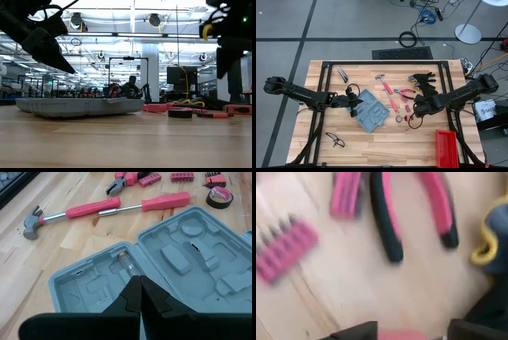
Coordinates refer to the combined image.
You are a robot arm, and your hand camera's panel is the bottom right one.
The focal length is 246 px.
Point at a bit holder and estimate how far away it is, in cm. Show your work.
Location: (281, 250)
Opposite edges: (269, 235), (296, 264)
Size in pixels = √((296 - 269)² + (264 - 235)²) = 40 px
Physical size ≈ 2.9 cm
Distance from the camera = focal length × physical size / size in pixels = 246 × 2.9 / 40 = 17.8 cm
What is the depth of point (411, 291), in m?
0.207
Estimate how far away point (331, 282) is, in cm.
18.6
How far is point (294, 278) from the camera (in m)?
0.177
